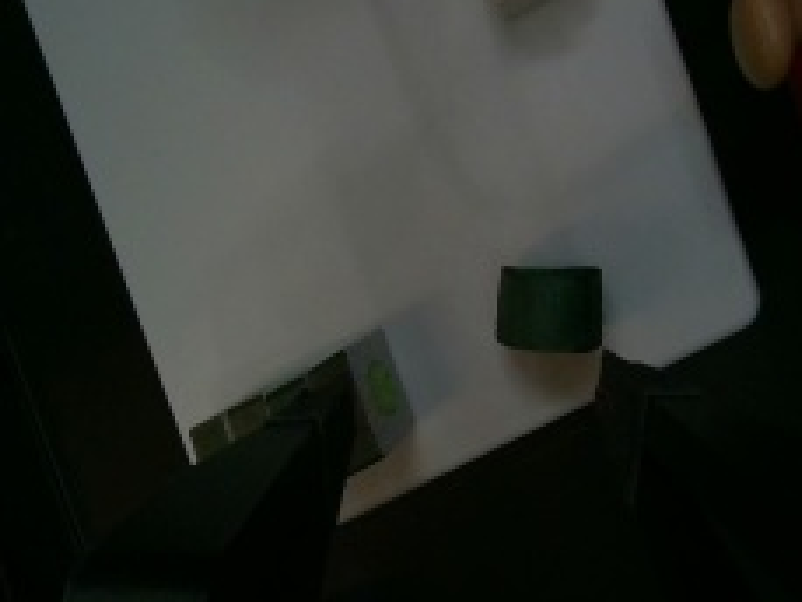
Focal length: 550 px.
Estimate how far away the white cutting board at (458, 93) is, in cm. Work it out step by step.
Real size ≈ 27.1 cm
Edge pixels: (105, 221), (668, 18)
Size in the image = √((668 - 105)² + (221 - 18)²) = 598 px
Distance = focal length × real size / size in the image = 550 × 27.1 / 598 = 24.9 cm
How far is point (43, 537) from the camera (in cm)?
31.9
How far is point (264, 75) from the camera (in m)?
0.246
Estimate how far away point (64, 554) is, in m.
0.316
